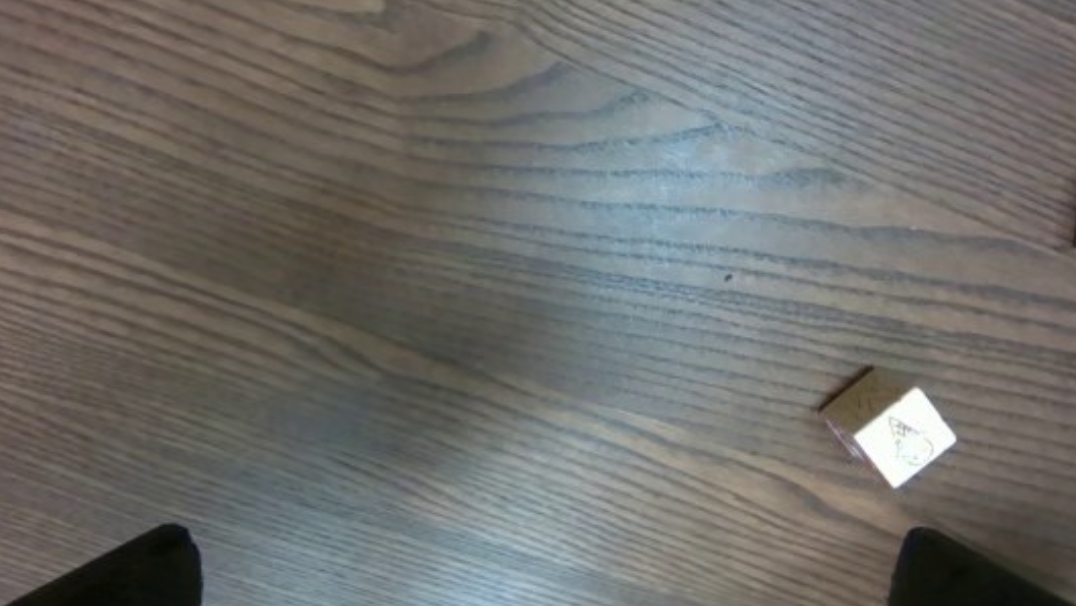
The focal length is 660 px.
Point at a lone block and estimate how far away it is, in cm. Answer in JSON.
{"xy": [898, 432], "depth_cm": 24.9}
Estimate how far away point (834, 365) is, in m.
0.27
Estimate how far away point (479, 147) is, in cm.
25.1
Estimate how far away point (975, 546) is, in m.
0.29
